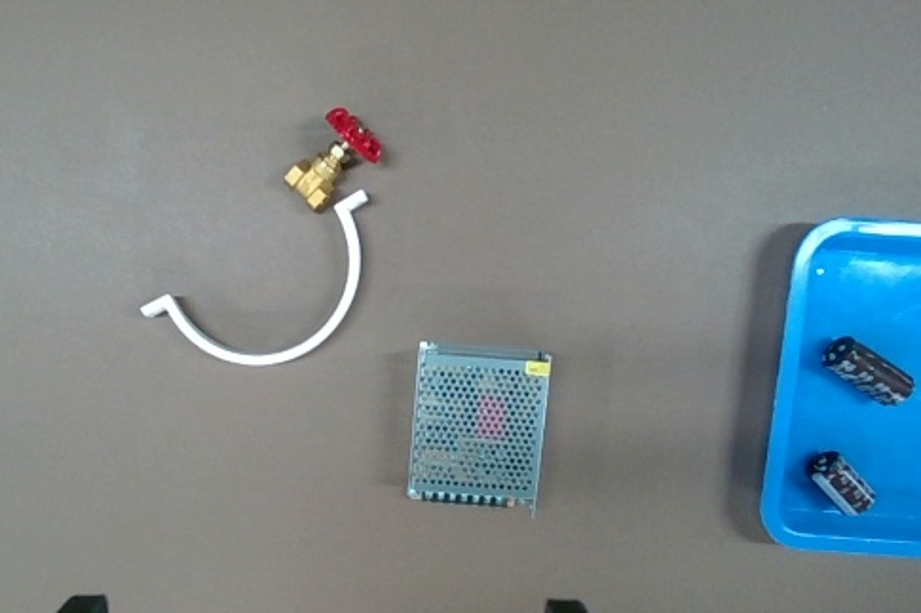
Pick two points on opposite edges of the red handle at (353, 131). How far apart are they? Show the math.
Actual size ≈ 4.9 cm
Edge pixels: (332, 110), (379, 157)
Size in pixels = √((379 − 332)² + (157 − 110)²) = 66 px
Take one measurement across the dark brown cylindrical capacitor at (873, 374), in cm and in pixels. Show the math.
Actual size ≈ 6.8 cm
Edge pixels: (830, 346), (906, 396)
Size in pixels = √((906 − 830)² + (396 − 346)²) = 91 px
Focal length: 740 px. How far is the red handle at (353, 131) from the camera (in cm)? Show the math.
Depth = focal length × actual size / size in pixels = 740 × 4.9 / 66 = 54.9 cm
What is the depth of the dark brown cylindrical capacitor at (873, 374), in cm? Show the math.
Depth = focal length × actual size / size in pixels = 740 × 6.8 / 91 = 55.3 cm
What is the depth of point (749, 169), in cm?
58.0
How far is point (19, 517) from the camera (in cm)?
62.2
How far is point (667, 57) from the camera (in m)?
0.570
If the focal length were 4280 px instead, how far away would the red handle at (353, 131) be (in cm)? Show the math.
Depth = focal length × actual size / size in pixels = 4280 × 4.9 / 66 = 317.8 cm
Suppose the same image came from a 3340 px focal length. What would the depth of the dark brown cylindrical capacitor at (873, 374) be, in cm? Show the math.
Depth = focal length × actual size / size in pixels = 3340 × 6.8 / 91 = 249.6 cm
